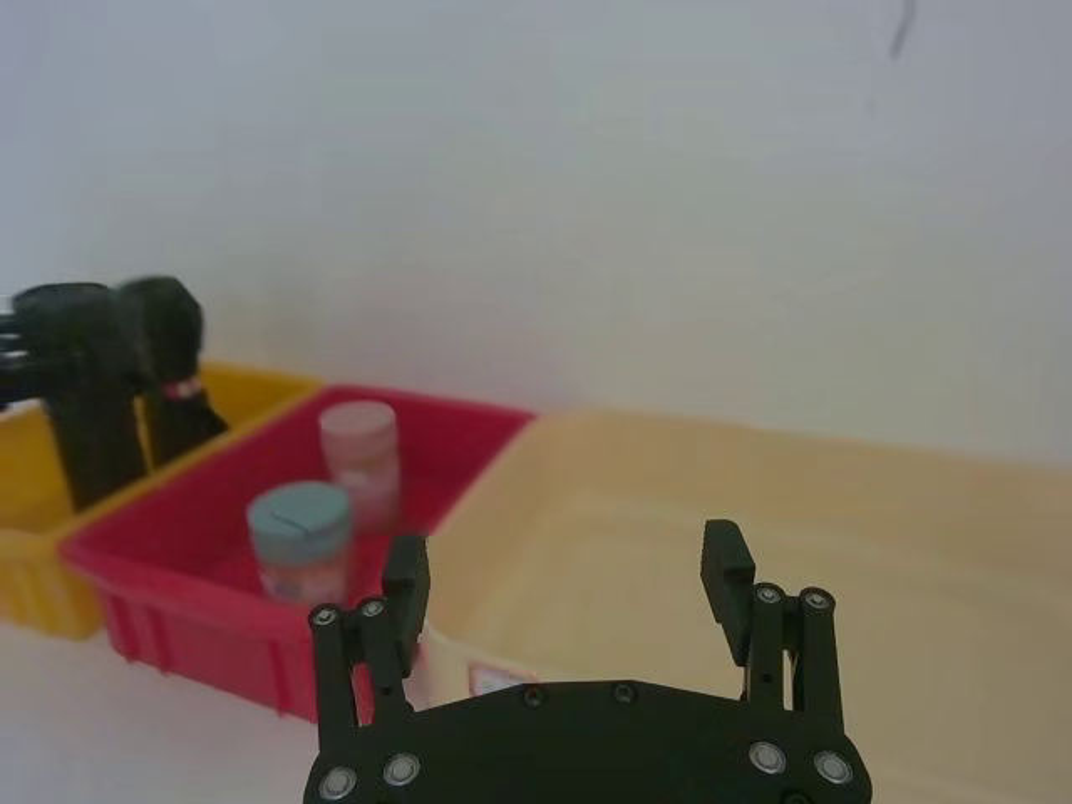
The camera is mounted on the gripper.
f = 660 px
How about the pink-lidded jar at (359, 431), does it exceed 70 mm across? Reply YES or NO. NO
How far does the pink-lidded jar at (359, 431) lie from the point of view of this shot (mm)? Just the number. 417
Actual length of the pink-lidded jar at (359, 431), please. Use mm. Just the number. 87
